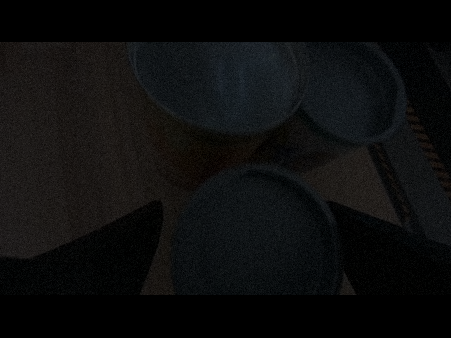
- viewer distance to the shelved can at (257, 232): 3.4in.
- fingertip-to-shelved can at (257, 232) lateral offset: 0.1in to the right.
